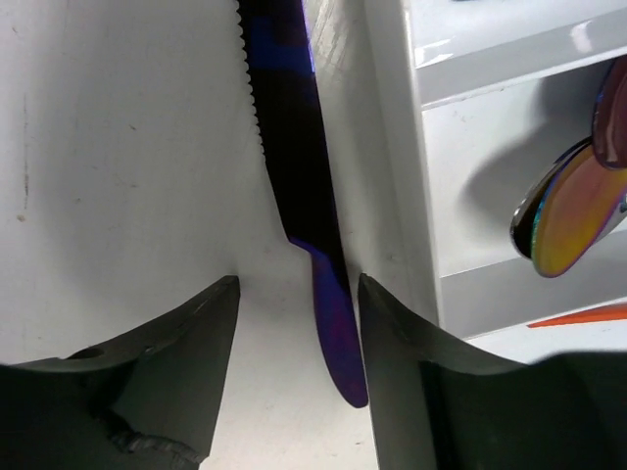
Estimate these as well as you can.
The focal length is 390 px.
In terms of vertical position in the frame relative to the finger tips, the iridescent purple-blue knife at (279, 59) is further up.
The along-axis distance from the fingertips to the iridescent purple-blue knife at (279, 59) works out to 26 mm.
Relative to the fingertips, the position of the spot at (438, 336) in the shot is lower.
